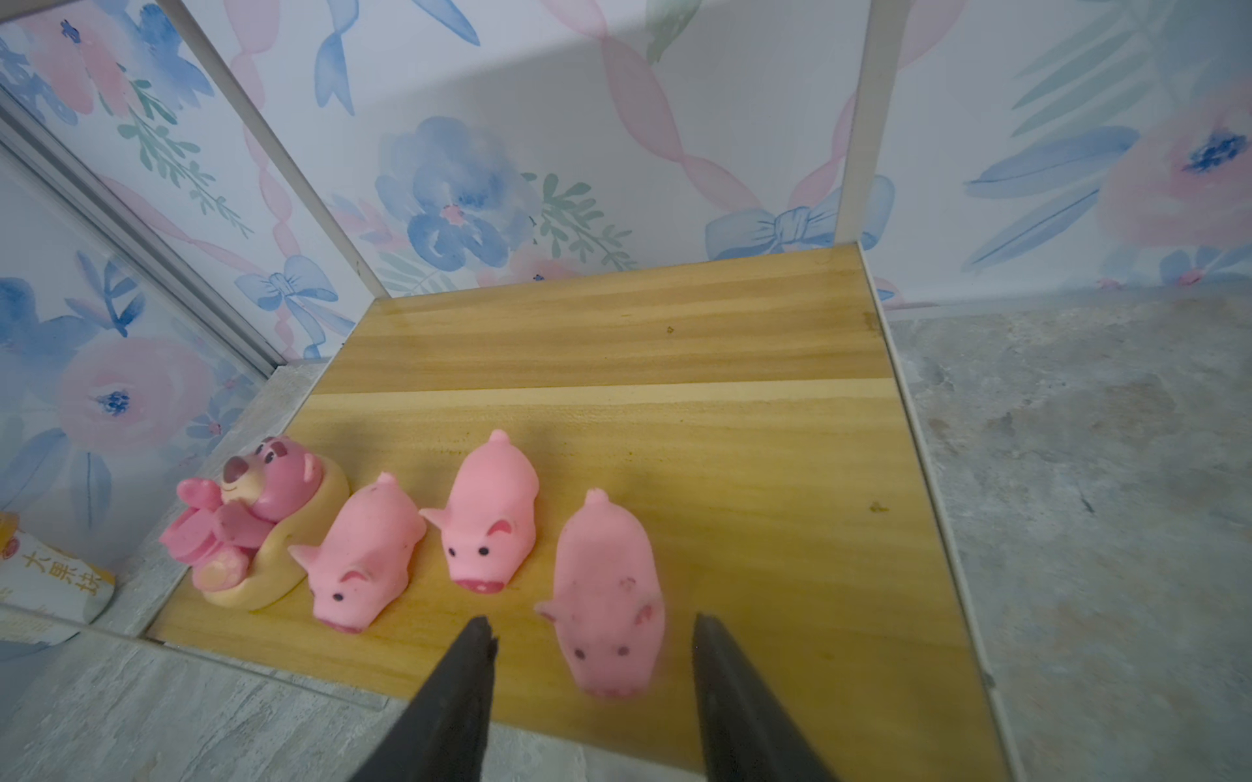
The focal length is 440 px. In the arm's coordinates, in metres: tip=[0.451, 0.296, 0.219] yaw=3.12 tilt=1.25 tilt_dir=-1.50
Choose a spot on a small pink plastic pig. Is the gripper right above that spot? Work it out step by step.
Small pink plastic pig: at (606, 607)
Where the gripper would land: (623, 668)
Offset right in the image ≈ -0.002 m
Offset up in the image ≈ 0.012 m
Image right, in the arm's axes = (cos(yaw), sin(yaw)) = (cos(3.12), sin(3.12)) = (-1.000, 0.022)
Image up, in the arm's axes = (-sin(yaw), cos(yaw)) = (-0.022, -1.000)
Move = offset right × image right + offset up × image up = -0.002 × (-1.000, 0.022) + 0.012 × (-0.022, -1.000) = (0.002, -0.012) m
Target = tip + move = (0.451, 0.296) + (0.002, -0.012) = (0.453, 0.284) m
Length of the move = √(0.002² + (-0.012)²) = 0.012 m
Lined up (within 0.02 m)? 0.012 < 0.02, so yes
